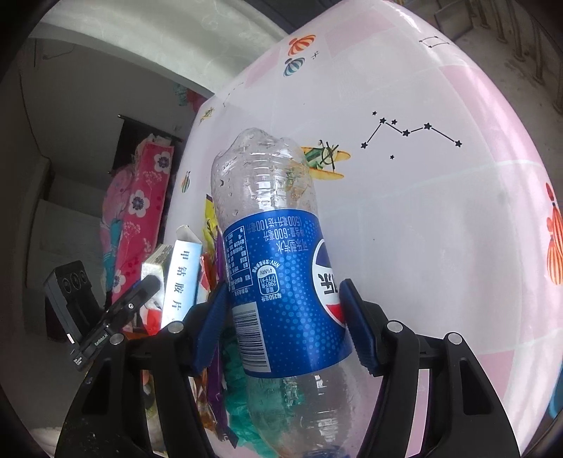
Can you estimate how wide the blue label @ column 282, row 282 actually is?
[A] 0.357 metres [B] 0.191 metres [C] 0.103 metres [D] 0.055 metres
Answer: [D] 0.055 metres
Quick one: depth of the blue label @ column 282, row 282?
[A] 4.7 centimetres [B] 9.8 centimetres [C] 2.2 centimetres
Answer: [B] 9.8 centimetres
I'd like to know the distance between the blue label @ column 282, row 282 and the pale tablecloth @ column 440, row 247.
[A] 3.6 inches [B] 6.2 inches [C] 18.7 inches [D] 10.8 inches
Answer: [A] 3.6 inches
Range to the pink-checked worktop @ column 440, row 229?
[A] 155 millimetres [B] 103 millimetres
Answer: [B] 103 millimetres
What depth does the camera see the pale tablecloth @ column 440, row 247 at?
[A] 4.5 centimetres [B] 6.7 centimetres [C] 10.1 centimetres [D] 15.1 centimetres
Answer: [C] 10.1 centimetres
